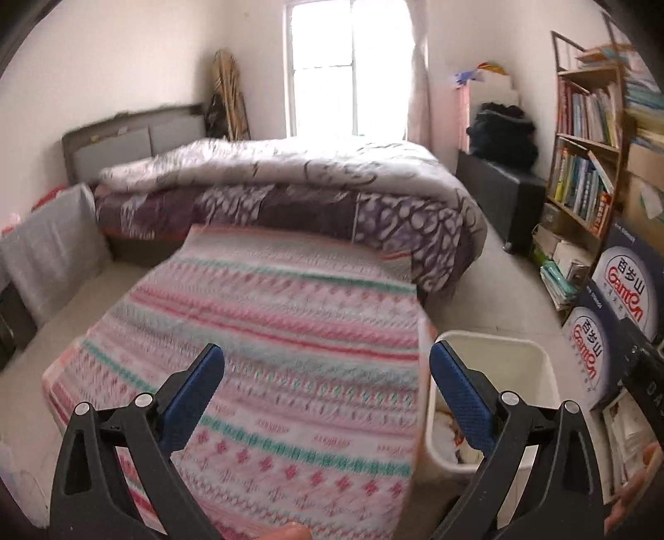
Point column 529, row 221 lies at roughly 37 in from the camera.
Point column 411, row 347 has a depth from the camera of 14 in.
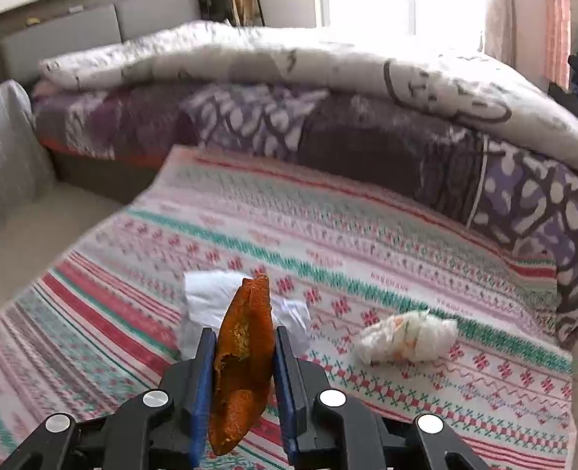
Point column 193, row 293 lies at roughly 9 in from the camera.
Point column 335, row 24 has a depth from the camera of 86 in.
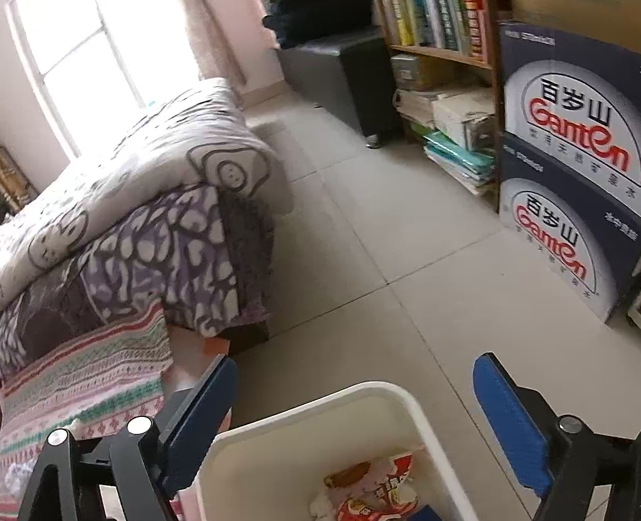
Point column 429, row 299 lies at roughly 25 in from the camera.
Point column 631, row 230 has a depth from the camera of 12 in.
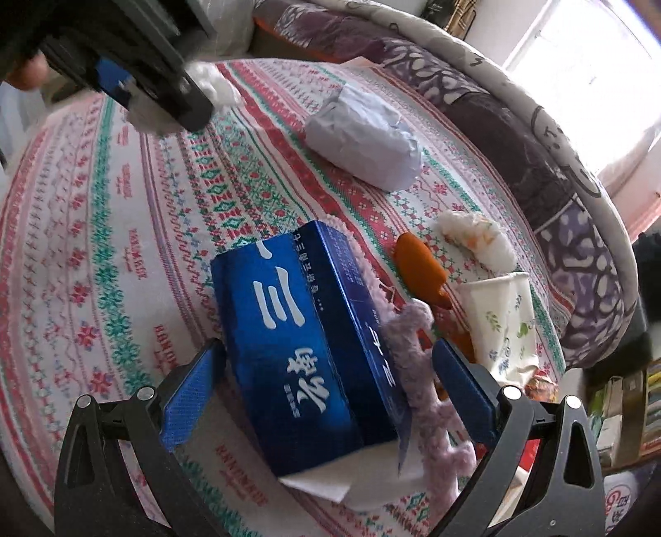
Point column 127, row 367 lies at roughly 4 in from the camera.
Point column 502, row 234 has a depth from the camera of 7 in.
